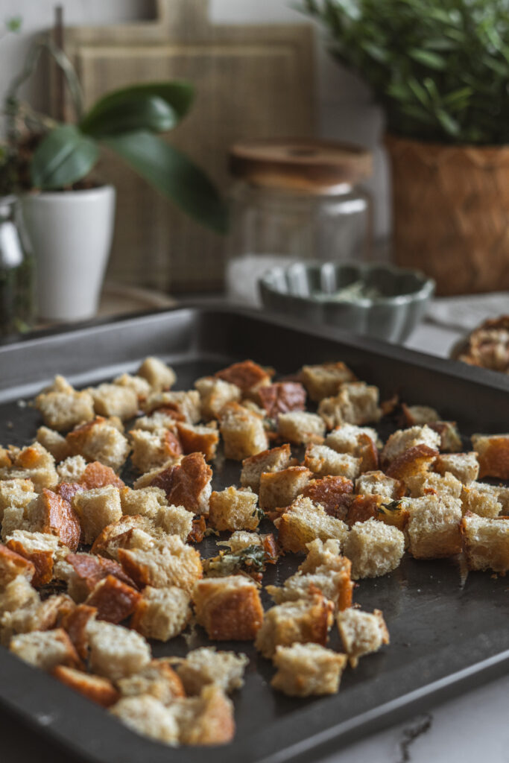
**Quick one: is the glass jar seen at (x=294, y=208) under 60 millimeters wide? (yes/no)**
no

**Taking depth into account, what's the distance between the glass jar seen at (x=294, y=208) and the wooden jar lid seen at (x=299, y=164) in millimeters?**
48

**How far does the camera sit from the glass jar seen at (x=294, y=208) in millimeters?**
1135

**The wooden jar lid — how long is it in millimeters?**
101

**Along its longest axis, how long is the green ceramic bowl in millimeters?**
110

**From this vantage point, how far off is the white ceramic pot in millimeters?**
1089

